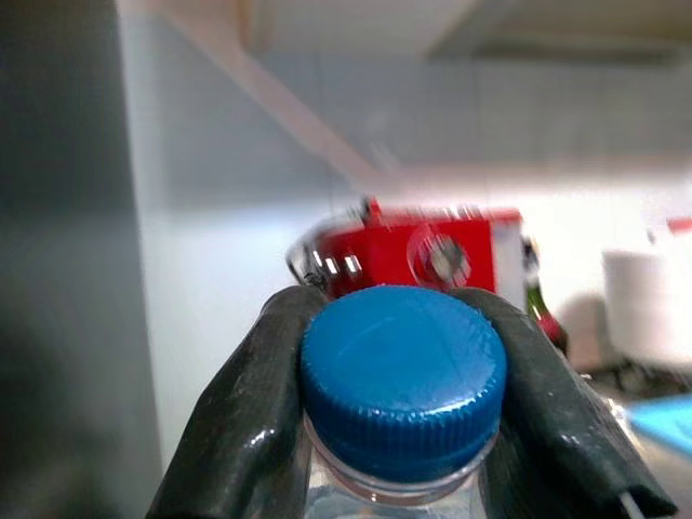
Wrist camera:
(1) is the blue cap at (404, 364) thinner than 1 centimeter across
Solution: No.
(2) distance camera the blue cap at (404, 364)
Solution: About 6.4 centimeters.
